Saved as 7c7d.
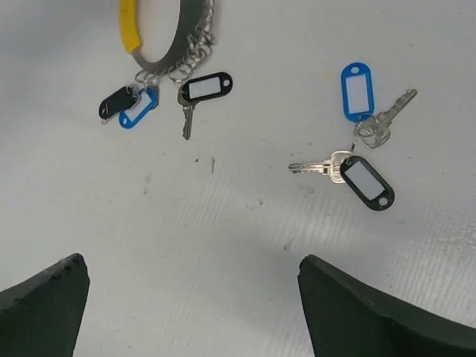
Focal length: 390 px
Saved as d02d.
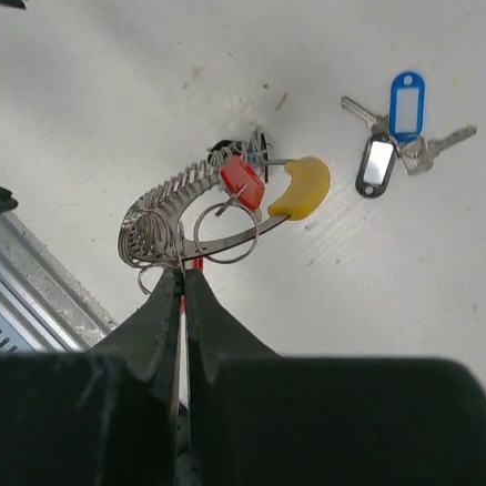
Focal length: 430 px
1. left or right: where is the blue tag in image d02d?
right
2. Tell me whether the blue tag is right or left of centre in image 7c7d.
right
